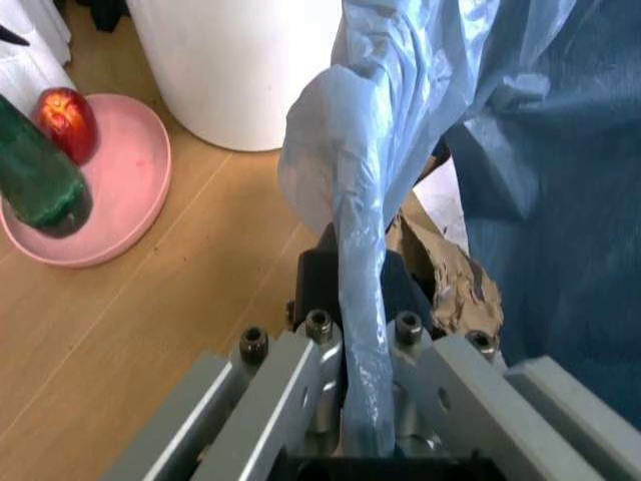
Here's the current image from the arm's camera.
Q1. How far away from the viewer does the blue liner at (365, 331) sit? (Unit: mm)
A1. 93 mm

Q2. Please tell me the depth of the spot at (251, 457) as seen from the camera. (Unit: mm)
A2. 61 mm

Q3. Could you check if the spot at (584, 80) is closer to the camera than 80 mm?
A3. no

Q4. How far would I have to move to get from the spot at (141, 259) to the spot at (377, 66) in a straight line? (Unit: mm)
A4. 419 mm

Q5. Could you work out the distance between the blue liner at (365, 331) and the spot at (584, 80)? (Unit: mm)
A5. 160 mm

